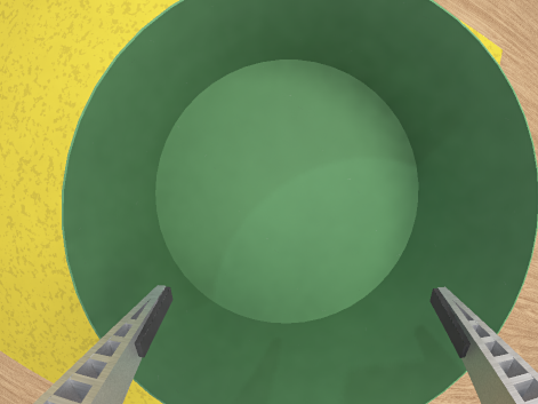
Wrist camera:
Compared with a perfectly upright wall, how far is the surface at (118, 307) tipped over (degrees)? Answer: 1
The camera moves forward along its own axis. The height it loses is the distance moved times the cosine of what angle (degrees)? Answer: 8
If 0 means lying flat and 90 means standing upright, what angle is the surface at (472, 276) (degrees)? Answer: 88
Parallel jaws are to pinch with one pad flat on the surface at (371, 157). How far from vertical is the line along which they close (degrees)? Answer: 0
